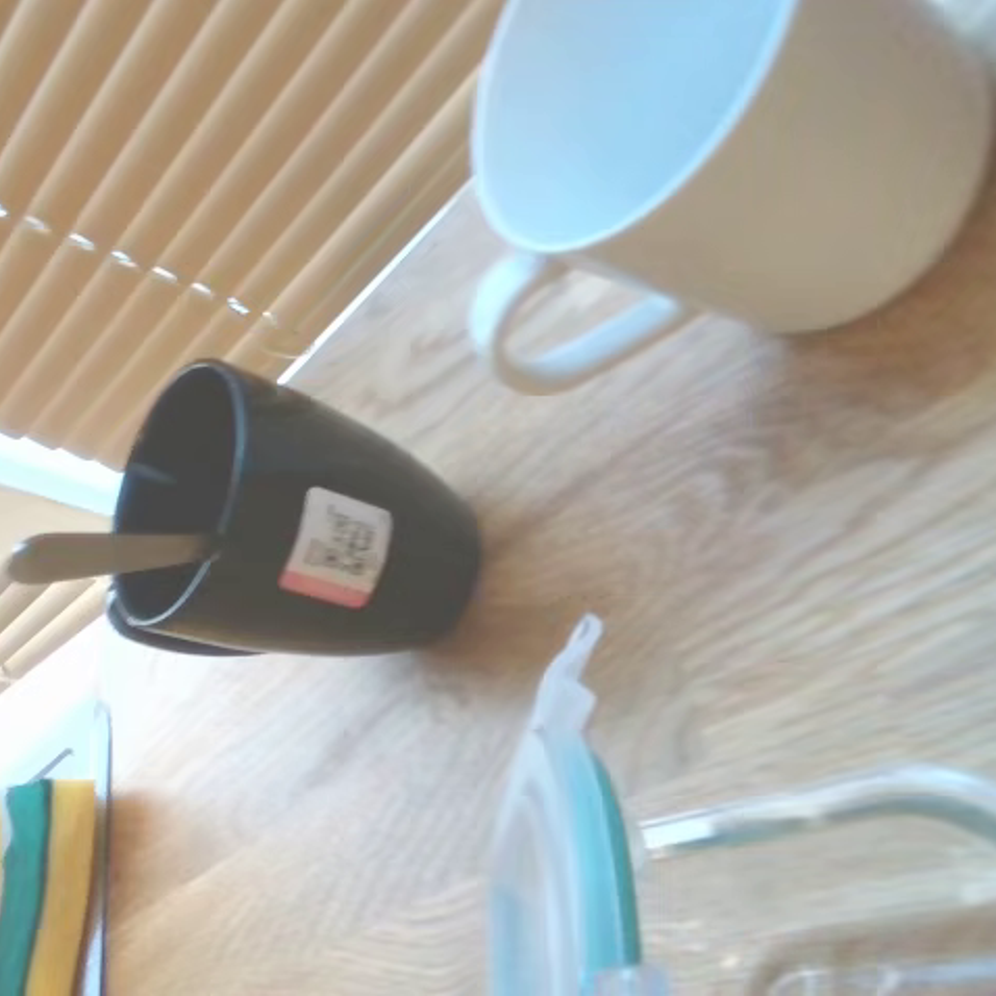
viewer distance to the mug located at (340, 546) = 363 mm
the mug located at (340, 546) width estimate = 77 mm
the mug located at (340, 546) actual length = 120 mm
